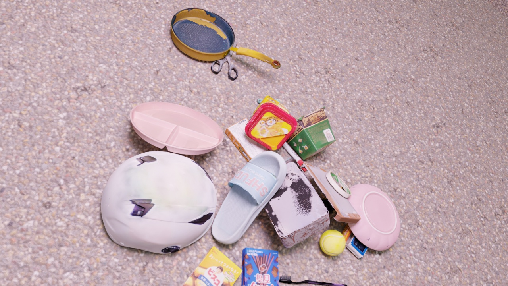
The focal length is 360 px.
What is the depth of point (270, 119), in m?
0.942
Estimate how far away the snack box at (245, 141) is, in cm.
100.8
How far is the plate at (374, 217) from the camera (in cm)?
100.8
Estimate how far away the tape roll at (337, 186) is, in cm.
98.9
